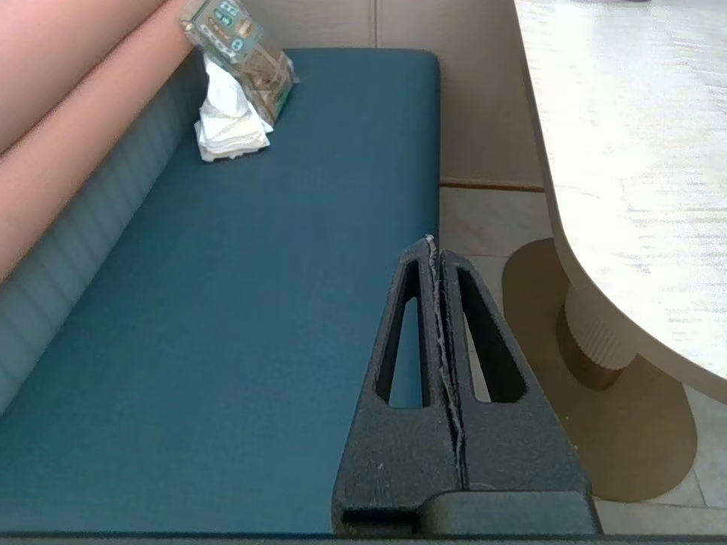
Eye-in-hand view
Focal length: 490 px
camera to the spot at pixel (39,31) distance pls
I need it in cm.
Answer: It's 58.2 cm away.
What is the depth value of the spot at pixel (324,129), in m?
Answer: Close to 1.018 m.
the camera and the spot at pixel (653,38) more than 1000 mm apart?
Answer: no
